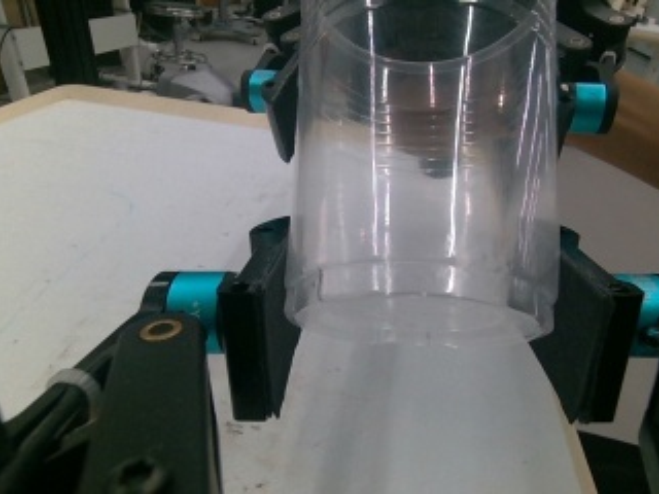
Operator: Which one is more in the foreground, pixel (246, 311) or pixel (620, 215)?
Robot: Pixel (246, 311).
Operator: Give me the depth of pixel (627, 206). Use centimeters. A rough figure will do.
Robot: 184 centimeters.
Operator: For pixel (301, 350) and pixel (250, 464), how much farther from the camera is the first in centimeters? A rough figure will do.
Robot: 6 centimeters.
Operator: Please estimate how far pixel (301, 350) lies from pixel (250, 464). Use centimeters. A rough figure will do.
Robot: 7 centimeters.
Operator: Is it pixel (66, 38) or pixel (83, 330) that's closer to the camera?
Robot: Pixel (83, 330).
